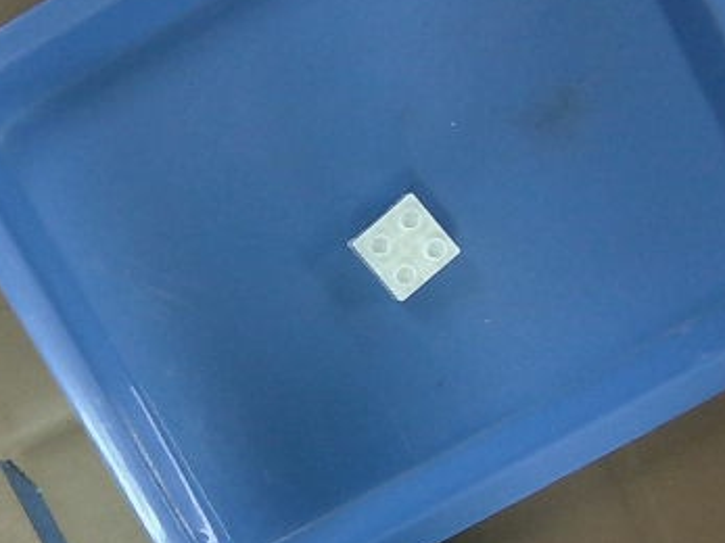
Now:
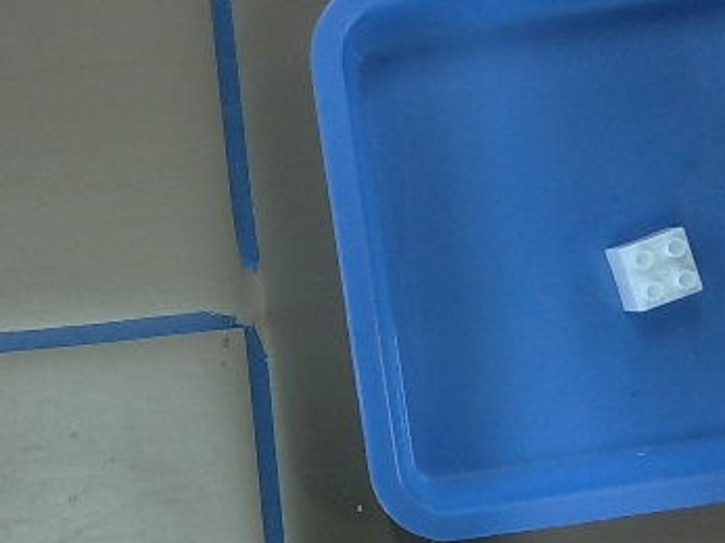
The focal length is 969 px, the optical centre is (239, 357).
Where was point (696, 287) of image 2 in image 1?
[451, 252]
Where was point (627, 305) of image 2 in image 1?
[392, 296]
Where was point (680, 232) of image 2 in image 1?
[410, 200]
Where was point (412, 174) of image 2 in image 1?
[108, 239]
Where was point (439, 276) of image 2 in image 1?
[181, 337]
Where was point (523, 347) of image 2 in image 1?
[300, 379]
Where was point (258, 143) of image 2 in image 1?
out of view
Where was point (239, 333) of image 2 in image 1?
out of view
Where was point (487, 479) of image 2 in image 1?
[316, 531]
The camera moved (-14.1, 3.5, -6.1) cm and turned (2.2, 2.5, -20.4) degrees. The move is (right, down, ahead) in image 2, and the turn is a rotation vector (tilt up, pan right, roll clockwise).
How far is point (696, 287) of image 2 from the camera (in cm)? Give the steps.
Match in image 1: (451, 252)
Lens distortion: small
With the camera's turn undone = (451, 252) rotated by (-2.2, -2.5, 20.4) degrees = (424, 362)
Disparity in x = 424 - 696 = -272 px
Pixels from centre = 424 - 239 = 185 px
Depth = (focal length × move right - pixels from centre × move ahead) / disparity = (969 × (-14.1) - 185 × (-6.1)) / (-272) = (-13662.9 - (-1128.5)) / (-272) = -12534.4 / (-272) = 46.1 cm
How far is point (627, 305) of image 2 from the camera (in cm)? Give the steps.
Match in image 1: (392, 296)
Lens distortion: small
With the camera's turn undone = (392, 296) rotated by (-2.2, -2.5, 20.4) degrees = (355, 382)
Disparity in x = 355 - 627 = -272 px
Pixels from centre = 355 - 239 = 116 px
Depth = (focal length × move right - pixels from centre × move ahead) / disparity = (969 × (-14.1) - 116 × (-6.1)) / (-272) = (-13662.9 - (-707.6)) / (-272) = -12955.3 / (-272) = 47.6 cm
